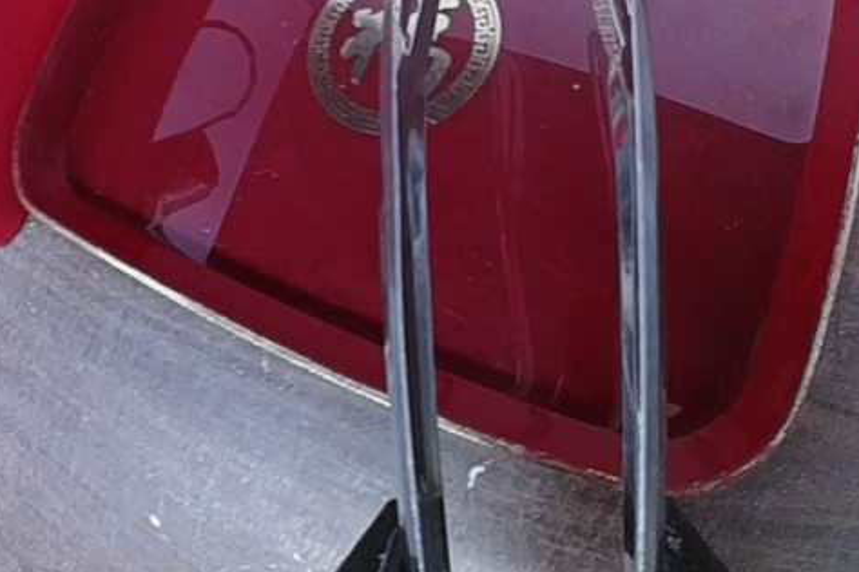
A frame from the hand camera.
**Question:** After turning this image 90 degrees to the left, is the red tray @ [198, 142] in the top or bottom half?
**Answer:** bottom

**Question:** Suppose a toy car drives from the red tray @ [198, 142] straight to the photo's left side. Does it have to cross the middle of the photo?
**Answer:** no

